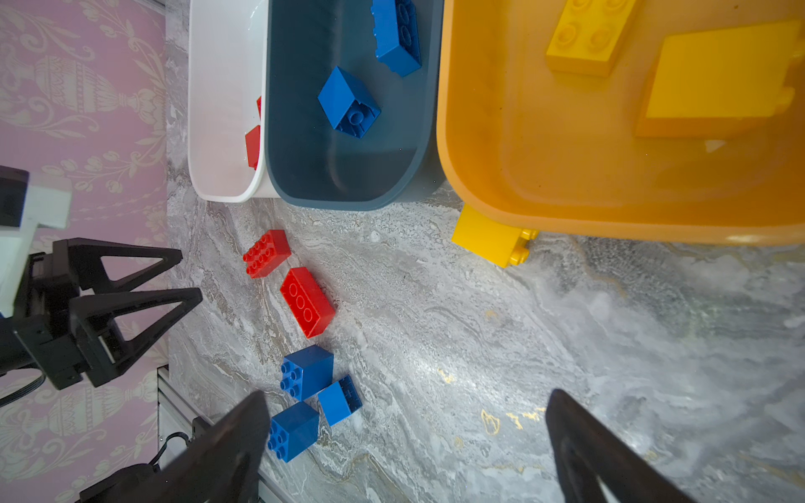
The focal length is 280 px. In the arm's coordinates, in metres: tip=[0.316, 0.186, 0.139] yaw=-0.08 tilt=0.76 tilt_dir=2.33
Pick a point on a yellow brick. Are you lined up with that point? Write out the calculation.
Yellow brick: pixel (489, 241)
Where the gripper would land if lowered straight down: (504, 324)
Gap right in the picture ~ 0.001 m
Gap up in the picture ~ 0.053 m
Picture right, in the arm's axes = (cos(yaw), sin(yaw)) = (cos(-0.08), sin(-0.08)) = (0.997, -0.080)
Picture up, in the arm's axes = (-sin(yaw), cos(yaw)) = (0.080, 0.997)
Move = gap right * picture right + gap up * picture up = 0.001 * (0.997, -0.080) + 0.053 * (0.080, 0.997) = (0.005, 0.053) m
Goal = tip + move = (0.316, 0.186) + (0.005, 0.053) = (0.321, 0.239) m
Length of the move = sqrt(0.005**2 + 0.053**2) = 0.053 m
Lined up (within 0.02 m)? 0.053 >= 0.02, so no
